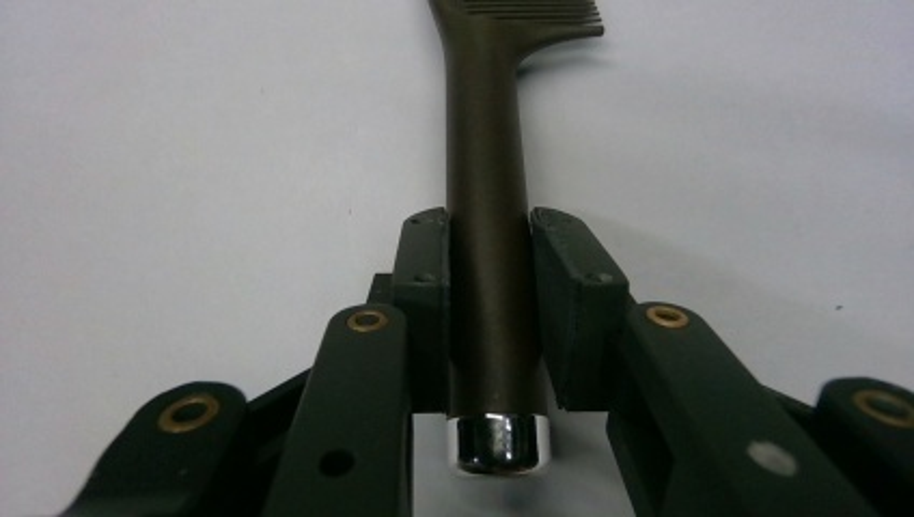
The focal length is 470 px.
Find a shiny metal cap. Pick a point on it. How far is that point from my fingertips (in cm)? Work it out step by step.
Where the fingertips would meet: pixel (493, 285), depth ≈ 11.2 cm
Shiny metal cap: pixel (496, 442), depth ≈ 7.3 cm
Forward = object depth − fingertip depth = 7.3 − 11.2 = -3.9 cm
Right of the fingertips ≈ -0.3 cm
Down from the fingertips ≈ 2.2 cm
Total distance = √(forward² + right² + down²) = √((-3.9)² + (-0.3)² + 2.2²) = 4.5 cm
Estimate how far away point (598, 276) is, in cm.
7.0
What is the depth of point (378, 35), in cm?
15.4
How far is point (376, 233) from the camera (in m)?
0.126
